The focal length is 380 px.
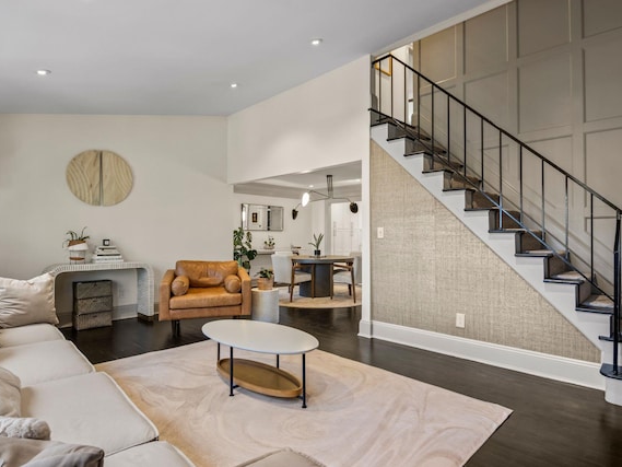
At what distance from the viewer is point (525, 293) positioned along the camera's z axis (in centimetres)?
315

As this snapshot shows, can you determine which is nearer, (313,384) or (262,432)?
(262,432)

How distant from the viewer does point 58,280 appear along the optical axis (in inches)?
195

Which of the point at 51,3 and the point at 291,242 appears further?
the point at 291,242

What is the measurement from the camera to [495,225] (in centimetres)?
346

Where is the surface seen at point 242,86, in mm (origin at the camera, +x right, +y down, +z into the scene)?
(-851, -1822, 4784)

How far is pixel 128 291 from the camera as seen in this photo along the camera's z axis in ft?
17.9

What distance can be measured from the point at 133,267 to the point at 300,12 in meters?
3.75

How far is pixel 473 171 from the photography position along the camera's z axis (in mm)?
4348

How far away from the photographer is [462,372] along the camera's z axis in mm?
3122

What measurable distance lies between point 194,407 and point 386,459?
51.5 inches

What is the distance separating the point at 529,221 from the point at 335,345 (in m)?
2.41

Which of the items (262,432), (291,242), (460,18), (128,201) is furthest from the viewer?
(291,242)

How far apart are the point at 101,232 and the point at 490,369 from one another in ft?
16.4

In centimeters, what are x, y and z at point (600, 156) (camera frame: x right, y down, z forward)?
(270, -71, 346)

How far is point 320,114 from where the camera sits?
15.3 ft

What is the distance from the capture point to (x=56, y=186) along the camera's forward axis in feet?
16.6

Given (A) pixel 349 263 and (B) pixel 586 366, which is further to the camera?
(A) pixel 349 263

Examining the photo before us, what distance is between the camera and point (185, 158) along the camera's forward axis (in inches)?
234

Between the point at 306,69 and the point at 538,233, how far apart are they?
3072mm

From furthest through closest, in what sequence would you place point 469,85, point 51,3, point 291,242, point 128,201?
1. point 291,242
2. point 128,201
3. point 469,85
4. point 51,3

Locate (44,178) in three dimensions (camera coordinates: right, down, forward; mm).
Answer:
(-3375, -693, 4971)

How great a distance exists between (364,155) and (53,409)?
3.49 metres
